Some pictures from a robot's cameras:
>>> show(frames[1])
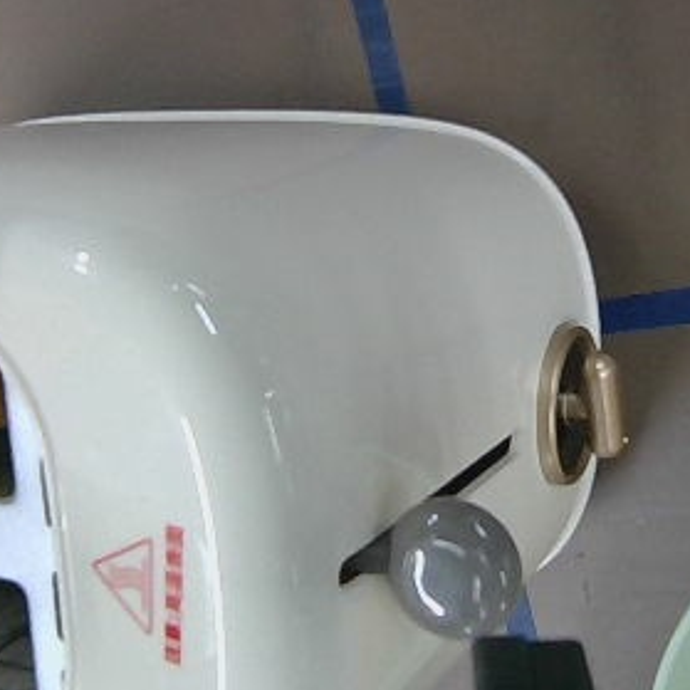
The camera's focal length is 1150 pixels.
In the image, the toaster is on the left.
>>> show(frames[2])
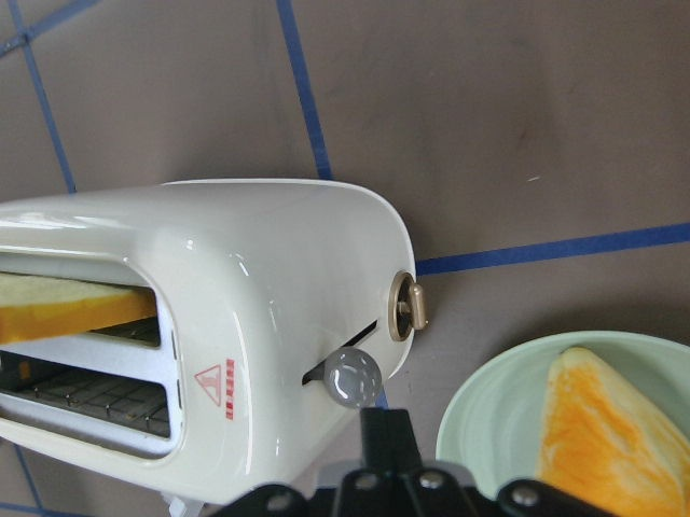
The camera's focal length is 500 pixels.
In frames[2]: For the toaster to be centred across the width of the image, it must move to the right.
